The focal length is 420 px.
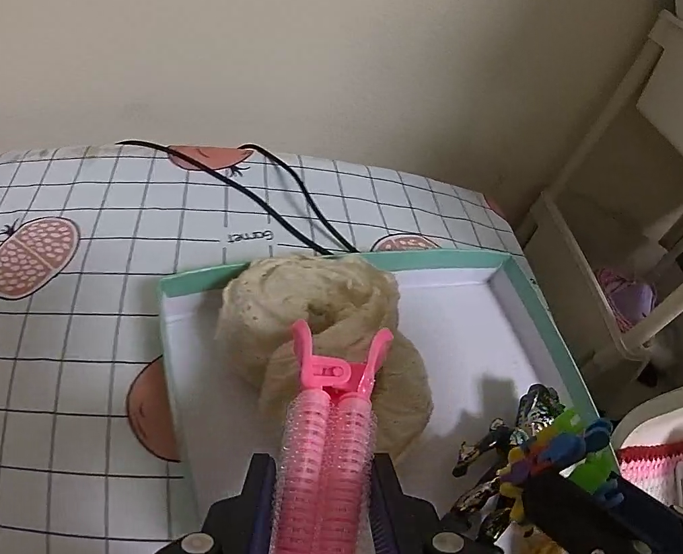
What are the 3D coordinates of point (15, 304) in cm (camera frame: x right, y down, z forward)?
(-18.3, 0.5, 18.1)

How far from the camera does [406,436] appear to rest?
17.0 cm

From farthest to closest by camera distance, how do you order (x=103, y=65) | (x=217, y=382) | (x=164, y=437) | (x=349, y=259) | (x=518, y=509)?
(x=103, y=65)
(x=349, y=259)
(x=217, y=382)
(x=164, y=437)
(x=518, y=509)

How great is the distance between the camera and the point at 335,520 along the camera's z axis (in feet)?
0.306

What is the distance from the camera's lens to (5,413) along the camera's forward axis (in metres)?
0.143

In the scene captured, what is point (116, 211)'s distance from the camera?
0.244 metres

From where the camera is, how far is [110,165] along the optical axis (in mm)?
271

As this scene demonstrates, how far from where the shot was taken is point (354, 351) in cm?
16.1

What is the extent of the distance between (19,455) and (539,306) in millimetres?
310

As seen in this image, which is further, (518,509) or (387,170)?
(387,170)

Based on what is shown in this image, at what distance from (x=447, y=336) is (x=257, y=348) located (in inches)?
4.94

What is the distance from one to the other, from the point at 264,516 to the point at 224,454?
9.1 cm

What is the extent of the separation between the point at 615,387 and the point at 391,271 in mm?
262

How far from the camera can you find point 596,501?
0.308 ft

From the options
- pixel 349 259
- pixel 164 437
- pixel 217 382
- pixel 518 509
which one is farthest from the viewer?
pixel 349 259

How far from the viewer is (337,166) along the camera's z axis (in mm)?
336

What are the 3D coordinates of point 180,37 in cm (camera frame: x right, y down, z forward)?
(-12.0, -19.8, 27.3)

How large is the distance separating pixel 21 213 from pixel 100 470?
0.193 metres

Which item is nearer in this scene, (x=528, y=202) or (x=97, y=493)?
(x=97, y=493)

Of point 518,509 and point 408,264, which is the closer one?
point 518,509

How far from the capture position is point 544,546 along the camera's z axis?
0.158m

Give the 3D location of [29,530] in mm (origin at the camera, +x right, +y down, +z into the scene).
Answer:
(-136, 102, 114)

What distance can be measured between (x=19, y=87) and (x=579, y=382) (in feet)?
1.592
